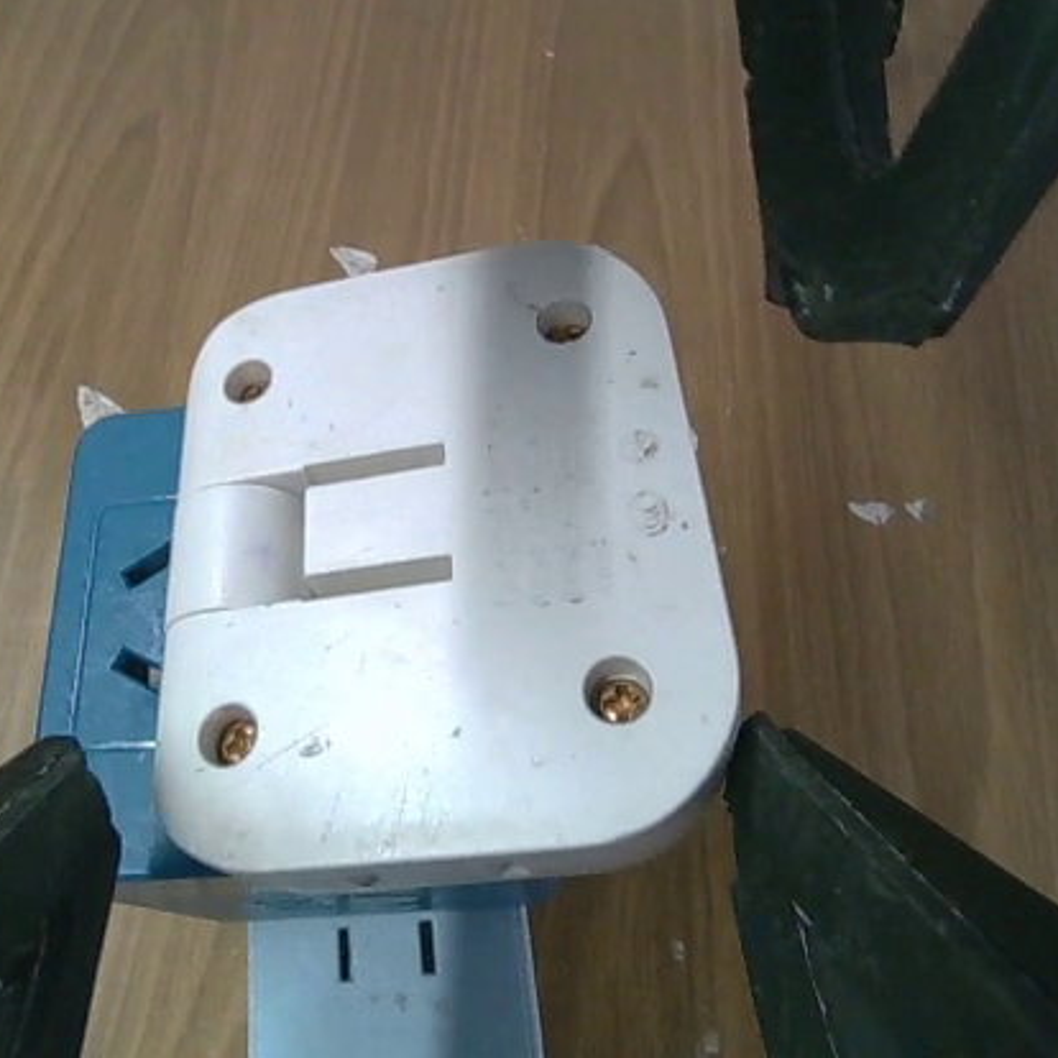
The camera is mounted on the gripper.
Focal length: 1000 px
Which way should someone move the blue square socket so it appears centred left-to-right in the photo, with the camera unchanged?
=> right
When the blue square socket is moved to the white adapter, does it go right or left in the photo?
=> right
Considering only width, is the white adapter too wide to pass between fingers opened to 7.8 cm?
=> no
